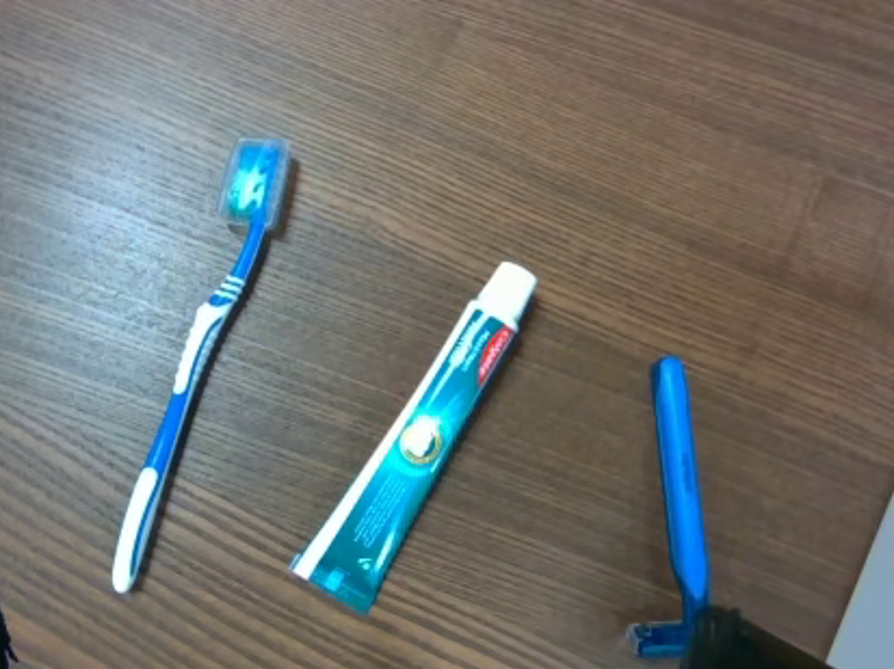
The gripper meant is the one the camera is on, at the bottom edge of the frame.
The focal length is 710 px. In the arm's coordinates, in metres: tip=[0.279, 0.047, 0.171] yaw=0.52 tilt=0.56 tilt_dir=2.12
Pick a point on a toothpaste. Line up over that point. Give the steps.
Toothpaste: pixel (340, 563)
Where the gripper would land: (355, 527)
Gap right in the image ≈ -0.005 m
Gap up in the image ≈ -0.015 m
Image right, in the arm's axes = (cos(yaw), sin(yaw)) = (cos(0.52), sin(0.52)) = (0.868, 0.497)
Image up, in the arm's axes = (-sin(yaw), cos(yaw)) = (-0.497, 0.868)
Move = gap right * image right + gap up * image up = -0.005 * (0.868, 0.497) + (-0.015) * (-0.497, 0.868) = (0.003, -0.016) m
Goal = tip + move = (0.279, 0.047) + (0.003, -0.016) = (0.282, 0.031) m
Length of the move = sqrt(0.003^2 + (-0.016)^2) = 0.016 m
Lined up before moving (within 0.02 m)? 0.016 < 0.02, so yes
